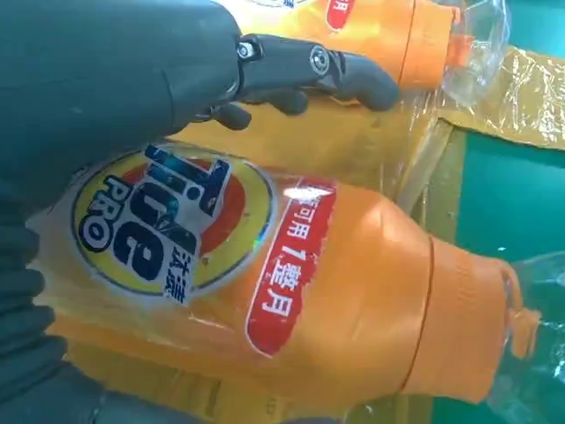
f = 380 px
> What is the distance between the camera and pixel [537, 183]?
The camera is separated from pixel [537, 183] by 0.164 metres.
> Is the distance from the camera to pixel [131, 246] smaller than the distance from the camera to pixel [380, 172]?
Yes
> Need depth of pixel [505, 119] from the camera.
Judging by eye, pixel [505, 119] is 0.185 metres from the camera.
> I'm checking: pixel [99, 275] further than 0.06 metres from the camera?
Yes
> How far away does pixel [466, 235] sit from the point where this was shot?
Pixel [466, 235] sits 0.154 metres from the camera.
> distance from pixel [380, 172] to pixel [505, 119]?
The segment joining pixel [380, 172] and pixel [505, 119] has a length of 0.074 metres.
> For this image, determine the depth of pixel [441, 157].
Relative to the camera, pixel [441, 157] sits at a depth of 0.177 metres.
